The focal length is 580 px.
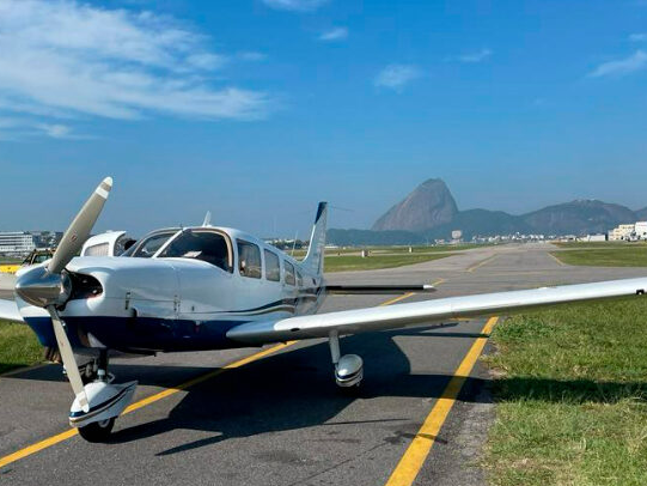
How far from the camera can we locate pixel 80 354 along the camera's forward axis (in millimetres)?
5778

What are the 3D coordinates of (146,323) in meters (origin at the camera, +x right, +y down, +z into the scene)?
(-1.81, 0.83, 5.80)

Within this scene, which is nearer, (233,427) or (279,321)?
(233,427)

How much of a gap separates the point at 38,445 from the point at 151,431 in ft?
3.34

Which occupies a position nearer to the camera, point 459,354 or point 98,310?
point 98,310

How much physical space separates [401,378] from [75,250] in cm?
471

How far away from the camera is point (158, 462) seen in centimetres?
471

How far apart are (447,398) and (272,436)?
7.87 feet

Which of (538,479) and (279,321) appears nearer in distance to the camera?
(538,479)

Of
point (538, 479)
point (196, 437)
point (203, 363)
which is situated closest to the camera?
point (538, 479)

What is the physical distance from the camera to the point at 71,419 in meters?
4.92

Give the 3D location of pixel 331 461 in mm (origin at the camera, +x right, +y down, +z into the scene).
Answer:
(67, 1802, 4690)

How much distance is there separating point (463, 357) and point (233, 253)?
4289mm

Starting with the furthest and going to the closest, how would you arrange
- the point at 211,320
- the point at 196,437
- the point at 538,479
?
the point at 211,320
the point at 196,437
the point at 538,479

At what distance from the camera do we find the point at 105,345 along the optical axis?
5.64 meters

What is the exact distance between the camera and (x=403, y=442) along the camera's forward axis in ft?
17.0

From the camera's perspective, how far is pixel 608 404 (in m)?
6.03

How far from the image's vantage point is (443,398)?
6788 mm

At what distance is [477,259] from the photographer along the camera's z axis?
56.6 meters

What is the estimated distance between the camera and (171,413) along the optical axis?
6.24 meters

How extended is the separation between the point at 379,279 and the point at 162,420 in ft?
72.6

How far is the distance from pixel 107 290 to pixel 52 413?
1986 mm

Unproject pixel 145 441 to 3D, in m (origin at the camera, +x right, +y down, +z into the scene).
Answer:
(-1.68, 1.87, 5.30)
